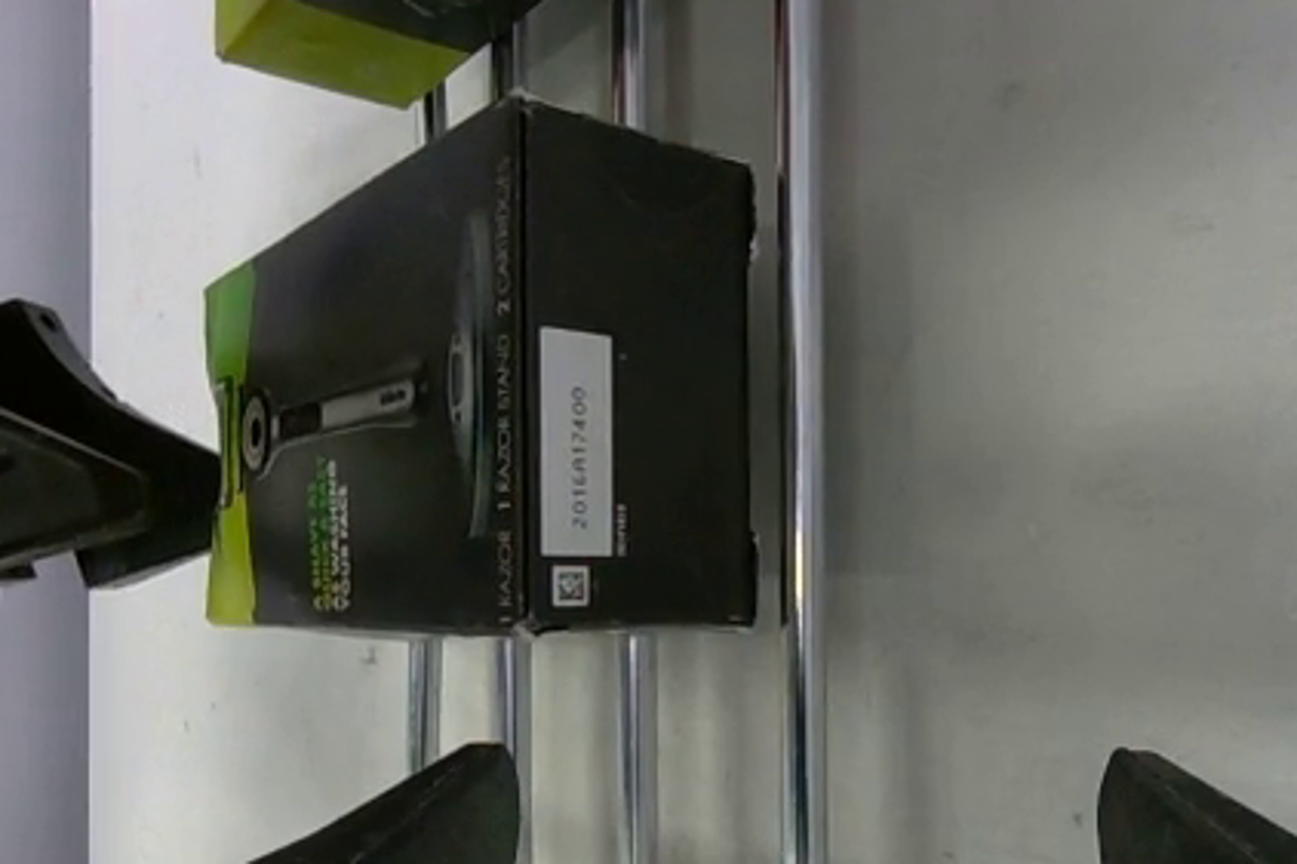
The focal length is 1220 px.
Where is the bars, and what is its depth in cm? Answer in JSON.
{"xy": [800, 487], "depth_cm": 24.3}
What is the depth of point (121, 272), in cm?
68.8
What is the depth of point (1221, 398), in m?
0.21
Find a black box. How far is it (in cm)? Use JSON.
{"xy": [490, 376], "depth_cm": 22.0}
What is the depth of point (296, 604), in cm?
28.4
